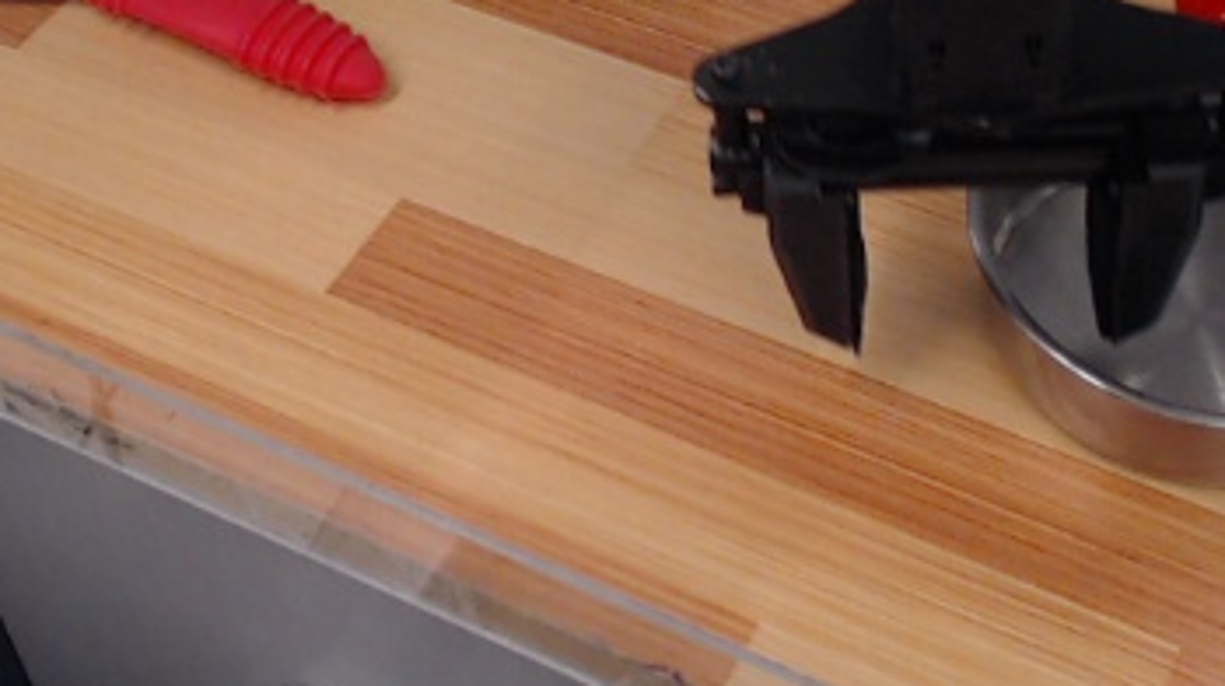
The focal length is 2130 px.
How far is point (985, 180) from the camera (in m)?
0.40
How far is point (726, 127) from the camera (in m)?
0.39
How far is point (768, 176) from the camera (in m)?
0.40
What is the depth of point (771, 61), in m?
0.39
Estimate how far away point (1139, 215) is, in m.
0.39
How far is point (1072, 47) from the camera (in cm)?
38.1
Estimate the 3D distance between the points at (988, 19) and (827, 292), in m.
0.07
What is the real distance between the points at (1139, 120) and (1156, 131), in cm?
0.8
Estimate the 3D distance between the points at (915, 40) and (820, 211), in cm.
4.3
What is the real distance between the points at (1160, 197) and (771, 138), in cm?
7.1
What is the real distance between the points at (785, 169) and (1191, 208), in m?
0.07
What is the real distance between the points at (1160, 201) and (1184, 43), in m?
0.03
